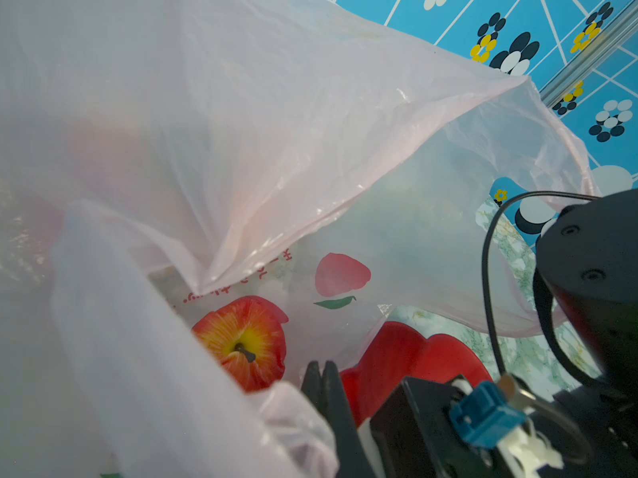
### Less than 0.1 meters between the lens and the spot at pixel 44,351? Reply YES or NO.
NO

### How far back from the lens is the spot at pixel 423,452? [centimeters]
8.3 centimeters

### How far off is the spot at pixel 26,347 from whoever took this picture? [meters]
0.175 meters

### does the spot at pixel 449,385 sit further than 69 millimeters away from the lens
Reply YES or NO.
YES

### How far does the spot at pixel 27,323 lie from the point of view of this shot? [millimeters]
180 millimeters

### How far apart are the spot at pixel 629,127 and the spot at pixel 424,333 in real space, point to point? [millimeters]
638 millimeters

